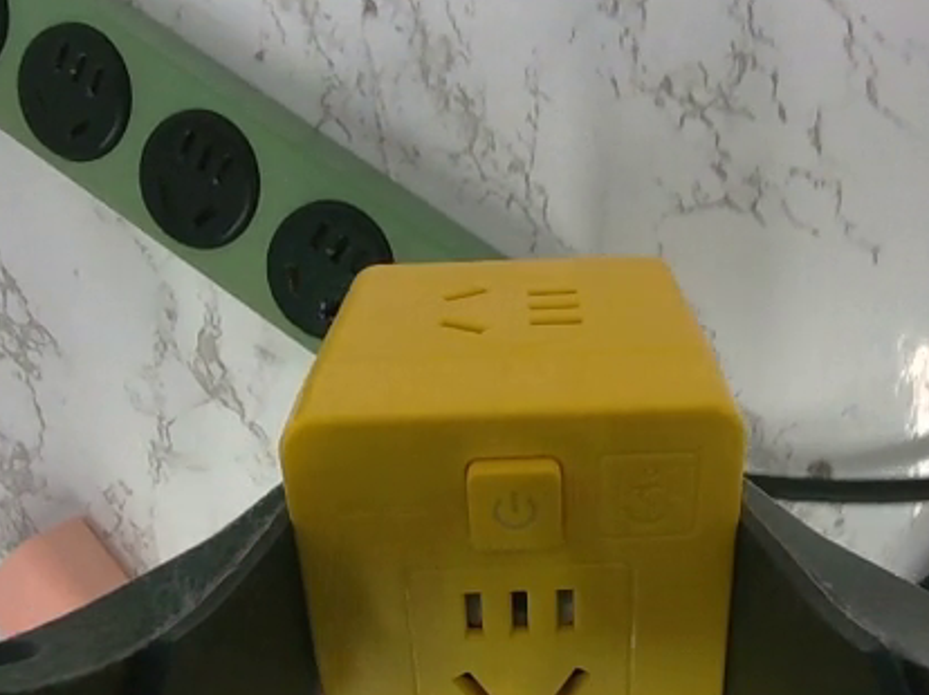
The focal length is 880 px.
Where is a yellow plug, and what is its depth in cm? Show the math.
Location: (514, 440)
Edges: (292, 513), (738, 497)
Size in pixels = √((738 − 292)² + (513 − 497)²) = 446 px
Real size ≈ 5.8 cm
Distance = focal length × real size / size in pixels = 880 × 5.8 / 446 = 11.4 cm
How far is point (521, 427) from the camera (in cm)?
10.9
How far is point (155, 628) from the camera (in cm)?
8.3
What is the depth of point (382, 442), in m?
0.109
